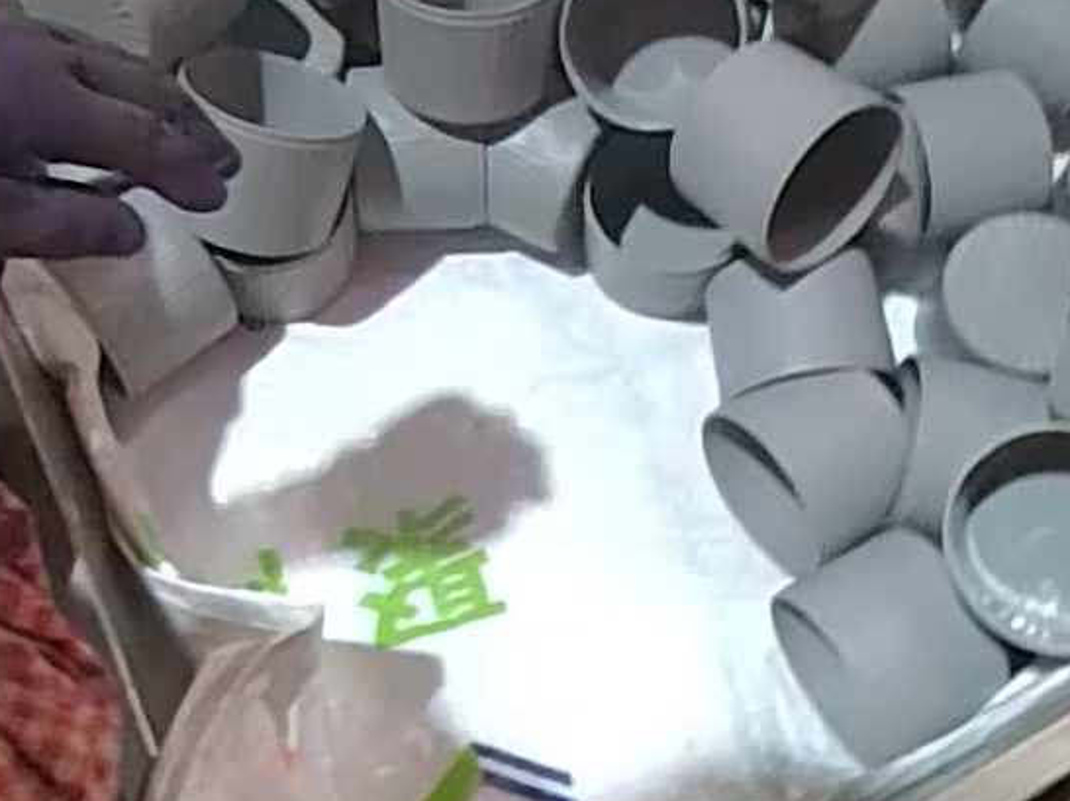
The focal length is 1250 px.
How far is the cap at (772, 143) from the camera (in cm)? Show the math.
Edge pixels: (684, 104), (877, 210)
Actual size ≈ 13.0 cm
Size in pixels = √((877 - 684)² + (210 - 104)²) = 220 px
Distance = focal length · actual size / size in pixels = 1250 · 13.0 / 220 = 73.9 cm
